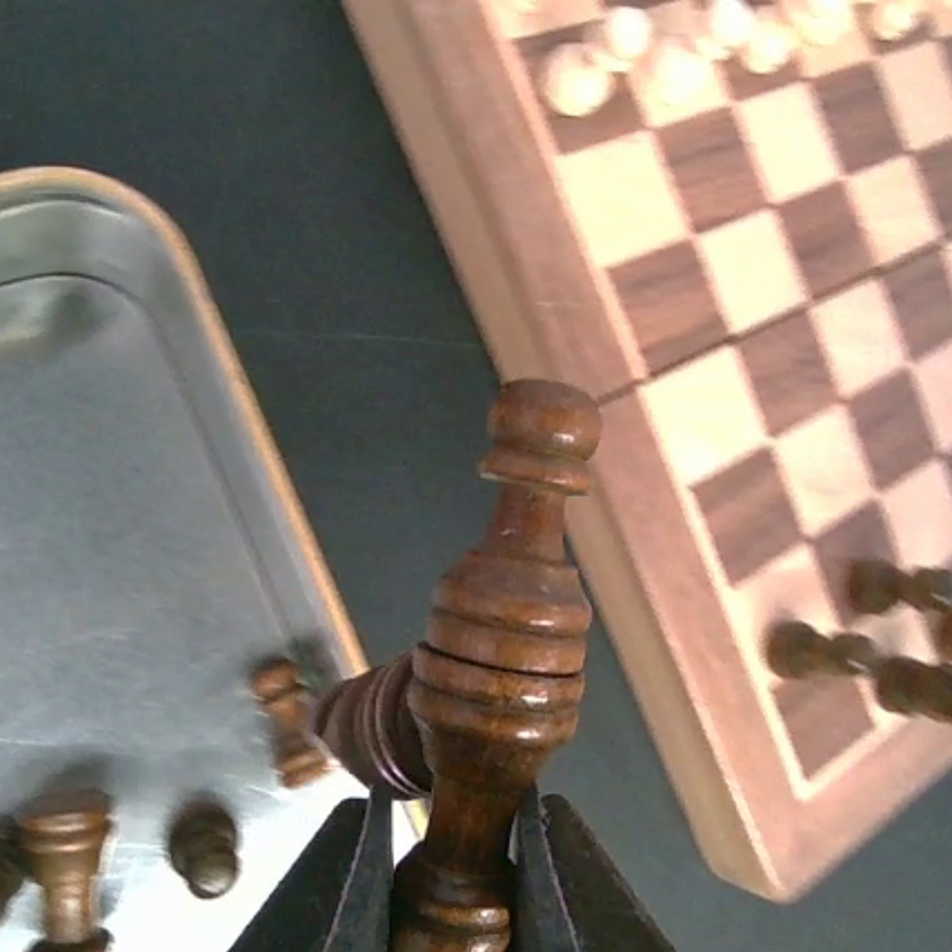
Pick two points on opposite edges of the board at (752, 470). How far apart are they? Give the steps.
Real size ≈ 22.4 cm
Opposite edges: (752, 74), (752, 890)
Size in the image = 890 - 74 = 816 px
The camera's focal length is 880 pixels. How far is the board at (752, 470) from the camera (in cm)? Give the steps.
Distance = focal length × real size / size in the image = 880 × 22.4 / 816 = 24.2 cm
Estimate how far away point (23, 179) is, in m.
0.14
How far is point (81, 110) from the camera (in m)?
0.19
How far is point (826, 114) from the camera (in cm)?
25.0
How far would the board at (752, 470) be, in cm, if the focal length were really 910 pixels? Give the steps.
Distance = focal length × real size / size in the image = 910 × 22.4 / 816 = 25.0 cm
